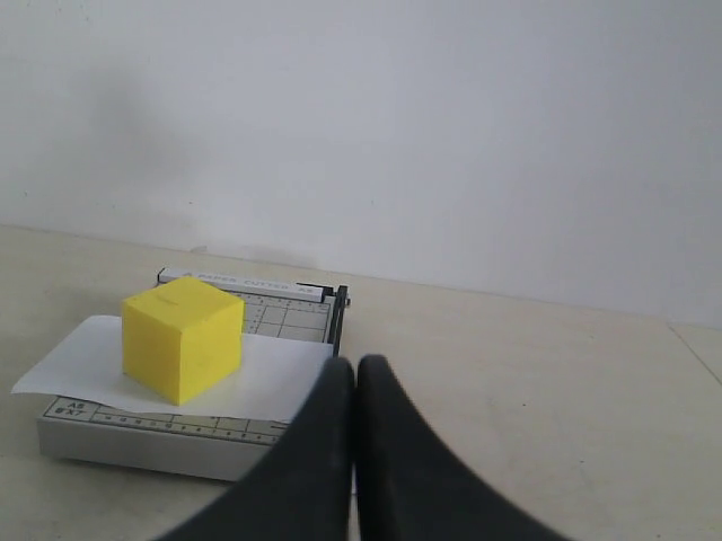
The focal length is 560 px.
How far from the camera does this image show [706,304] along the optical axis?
0.688 m

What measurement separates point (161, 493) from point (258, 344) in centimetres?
13.8

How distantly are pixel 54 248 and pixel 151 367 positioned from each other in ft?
1.206

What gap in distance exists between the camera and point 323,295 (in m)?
0.561

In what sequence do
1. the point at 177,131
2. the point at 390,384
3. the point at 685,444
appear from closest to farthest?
the point at 390,384
the point at 685,444
the point at 177,131

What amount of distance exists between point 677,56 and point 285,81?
0.414 m

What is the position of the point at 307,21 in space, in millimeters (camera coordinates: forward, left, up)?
(602, 52, 234)

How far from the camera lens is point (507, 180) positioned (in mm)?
649

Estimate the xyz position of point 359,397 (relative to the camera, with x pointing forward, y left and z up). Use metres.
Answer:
(0.098, -0.001, -0.028)

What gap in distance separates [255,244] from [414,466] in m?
0.649

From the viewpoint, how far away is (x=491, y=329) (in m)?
0.624

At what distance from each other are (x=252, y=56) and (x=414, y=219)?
0.264 m

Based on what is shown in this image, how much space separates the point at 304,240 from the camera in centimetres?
70.2

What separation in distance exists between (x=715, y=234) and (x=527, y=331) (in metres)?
0.251

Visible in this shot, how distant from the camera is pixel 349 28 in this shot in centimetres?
60.1

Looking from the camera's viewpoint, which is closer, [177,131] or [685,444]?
[685,444]

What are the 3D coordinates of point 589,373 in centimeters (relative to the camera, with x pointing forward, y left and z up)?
(56.6, -23.6, -13.5)

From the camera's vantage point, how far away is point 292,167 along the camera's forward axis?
2.188ft

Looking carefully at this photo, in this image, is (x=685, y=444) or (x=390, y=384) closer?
(x=390, y=384)

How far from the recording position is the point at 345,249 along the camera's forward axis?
27.64 inches

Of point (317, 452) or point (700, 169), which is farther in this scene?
point (700, 169)

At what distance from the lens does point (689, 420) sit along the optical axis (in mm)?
512

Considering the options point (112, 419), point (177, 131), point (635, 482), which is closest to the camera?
point (112, 419)
